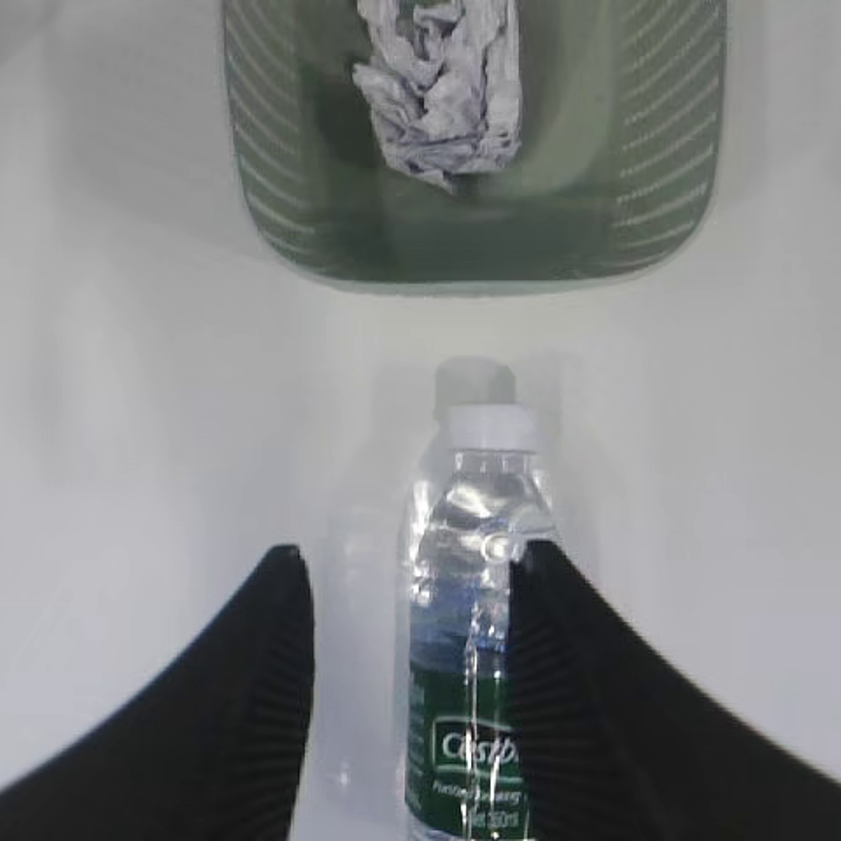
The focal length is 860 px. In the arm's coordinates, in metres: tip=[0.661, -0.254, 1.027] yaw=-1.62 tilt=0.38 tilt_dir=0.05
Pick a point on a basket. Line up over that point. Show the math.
Basket: at (473, 244)
Going straight down, the gripper lands at: (419, 421)
Offset right in the image ~ 0.023 m
Offset up in the image ~ 0.071 m
Image right, in the arm's axes = (cos(yaw), sin(yaw)) = (cos(-1.62), sin(-1.62)) = (-0.049, -0.999)
Image up, in the arm's axes = (-sin(yaw), cos(yaw)) = (0.999, -0.049)
Move = offset right * image right + offset up * image up = 0.023 * (-0.049, -0.999) + 0.071 * (0.999, -0.049) = (0.070, -0.026) m
Target = tip + move = (0.661, -0.254) + (0.070, -0.026) = (0.731, -0.280) m
Distance to move = sqrt(0.070**2 + (-0.026)**2) = 0.075 m
Lined up already (within 0.02 m)? 0.075 >= 0.02, so no
